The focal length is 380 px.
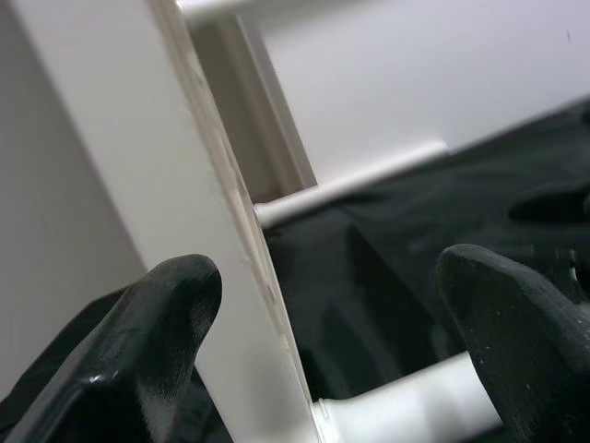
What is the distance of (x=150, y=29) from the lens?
5.20 inches

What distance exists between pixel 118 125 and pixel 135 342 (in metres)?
0.10

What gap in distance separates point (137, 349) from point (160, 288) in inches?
0.61

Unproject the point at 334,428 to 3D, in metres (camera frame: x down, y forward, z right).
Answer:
(0.113, 0.203, 0.020)

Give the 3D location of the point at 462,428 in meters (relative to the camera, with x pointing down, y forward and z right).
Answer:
(0.111, 0.199, 0.087)

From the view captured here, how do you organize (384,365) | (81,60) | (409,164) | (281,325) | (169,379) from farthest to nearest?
(409,164), (384,365), (281,325), (81,60), (169,379)

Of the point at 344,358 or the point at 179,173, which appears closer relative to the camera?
the point at 179,173

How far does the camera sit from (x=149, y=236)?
0.494ft

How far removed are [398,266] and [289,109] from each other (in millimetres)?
418

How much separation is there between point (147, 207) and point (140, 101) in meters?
0.04

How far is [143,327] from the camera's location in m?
0.07

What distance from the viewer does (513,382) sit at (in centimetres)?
7.2

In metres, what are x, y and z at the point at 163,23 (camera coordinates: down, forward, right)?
(-0.069, 0.134, -0.048)

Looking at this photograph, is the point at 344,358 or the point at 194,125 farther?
the point at 344,358

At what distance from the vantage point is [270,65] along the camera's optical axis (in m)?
0.67

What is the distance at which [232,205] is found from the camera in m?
0.15

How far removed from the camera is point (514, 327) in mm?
72

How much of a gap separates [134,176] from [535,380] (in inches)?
5.39

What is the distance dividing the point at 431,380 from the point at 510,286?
0.16 metres

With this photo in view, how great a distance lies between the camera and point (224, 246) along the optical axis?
0.513 ft

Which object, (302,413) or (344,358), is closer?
(302,413)

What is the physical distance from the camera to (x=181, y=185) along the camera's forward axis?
0.15m

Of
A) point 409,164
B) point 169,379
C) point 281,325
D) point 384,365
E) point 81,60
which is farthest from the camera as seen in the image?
point 409,164
